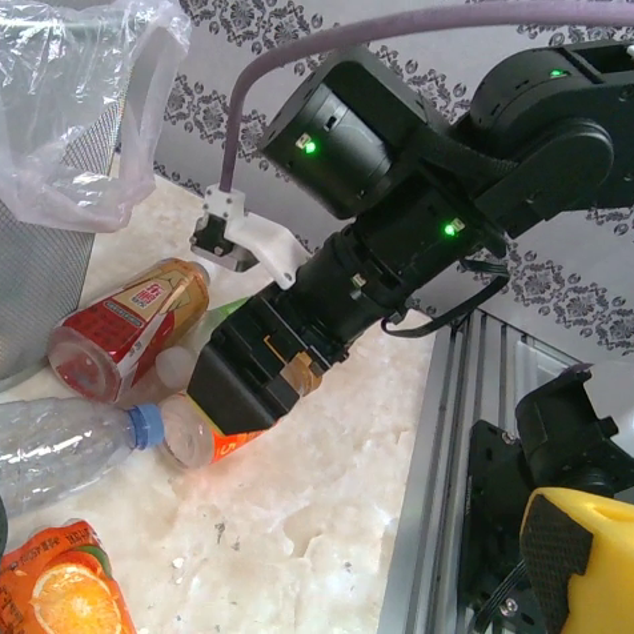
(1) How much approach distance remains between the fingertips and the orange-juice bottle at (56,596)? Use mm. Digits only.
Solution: 103
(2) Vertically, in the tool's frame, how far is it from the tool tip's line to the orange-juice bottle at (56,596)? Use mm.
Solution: down 168
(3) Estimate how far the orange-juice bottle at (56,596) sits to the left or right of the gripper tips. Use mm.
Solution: left 103
